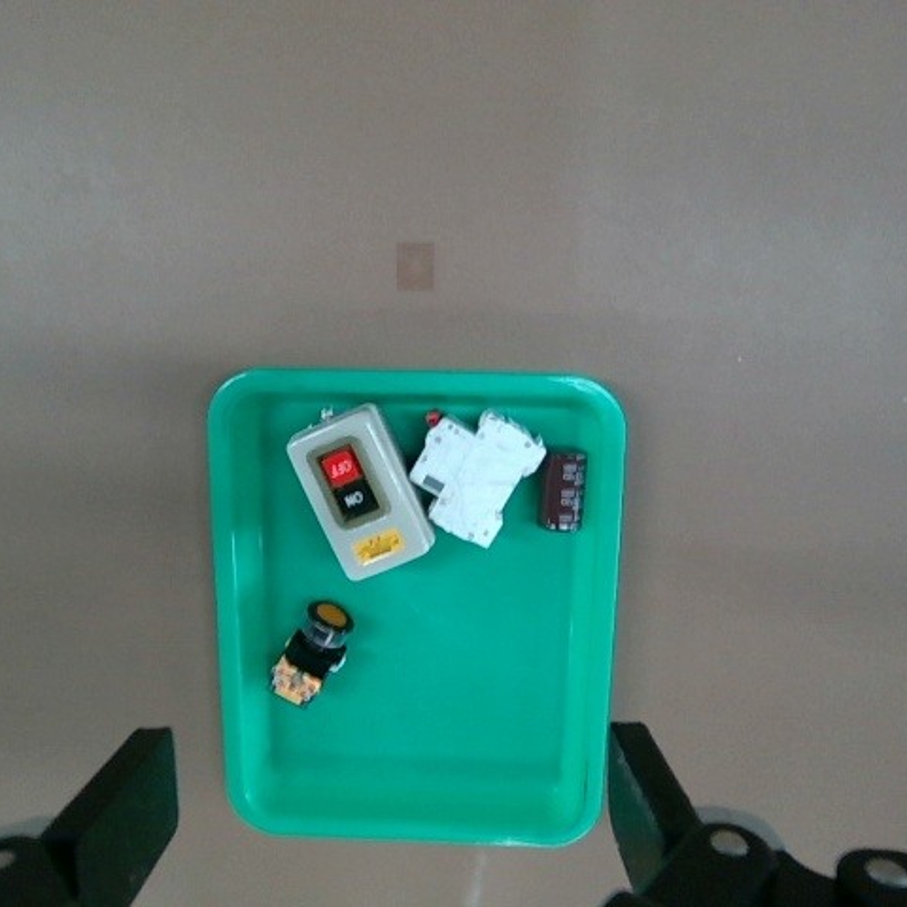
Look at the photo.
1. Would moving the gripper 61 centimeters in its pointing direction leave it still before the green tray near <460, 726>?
no
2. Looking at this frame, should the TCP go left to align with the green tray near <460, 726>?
no
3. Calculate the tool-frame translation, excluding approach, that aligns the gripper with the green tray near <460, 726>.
2.2 centimeters right, then 16.0 centimeters down
